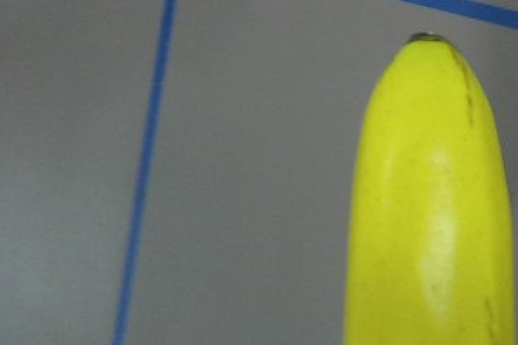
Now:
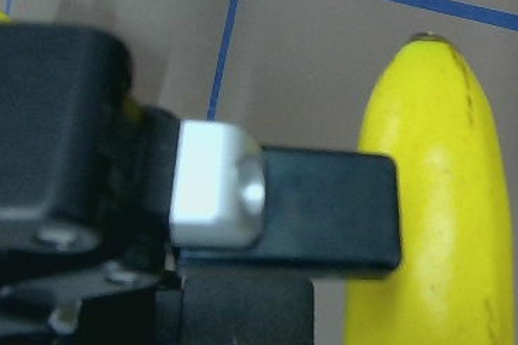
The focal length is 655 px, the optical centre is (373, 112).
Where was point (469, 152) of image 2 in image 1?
moved
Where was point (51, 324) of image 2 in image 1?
out of view
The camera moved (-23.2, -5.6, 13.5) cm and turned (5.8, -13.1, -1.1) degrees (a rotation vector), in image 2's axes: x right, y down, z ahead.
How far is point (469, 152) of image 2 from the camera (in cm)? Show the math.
Match in image 1: it moved, so can't triangulate
Estimated depth ≈ 15.8 cm
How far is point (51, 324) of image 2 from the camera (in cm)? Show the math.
Match in image 1: out of view, so can't triangulate
Estimated depth ≈ 14.9 cm
